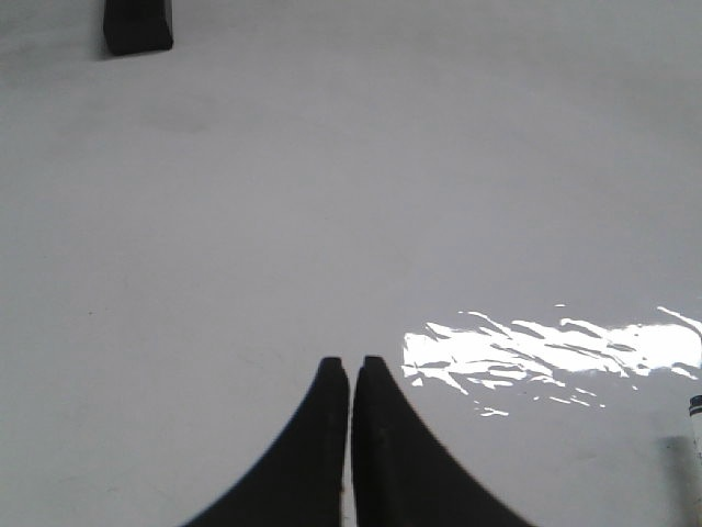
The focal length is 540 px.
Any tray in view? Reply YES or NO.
NO

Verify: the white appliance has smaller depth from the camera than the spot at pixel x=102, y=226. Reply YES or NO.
not in this picture

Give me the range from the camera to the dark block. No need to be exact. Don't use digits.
four hundred sixteen millimetres

